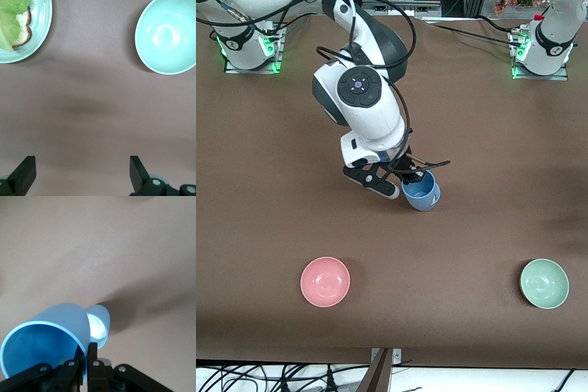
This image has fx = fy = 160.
Query: What depth does the camera see the pale green bowl at [173, 35] at in inches?
Result: 12.1 in
Query: Please state the horizontal and vertical adjustment that aligns the gripper's axis with the pale green bowl at [173, 35]. Measure in inches.
Result: 6.6 in to the right, 6.8 in up
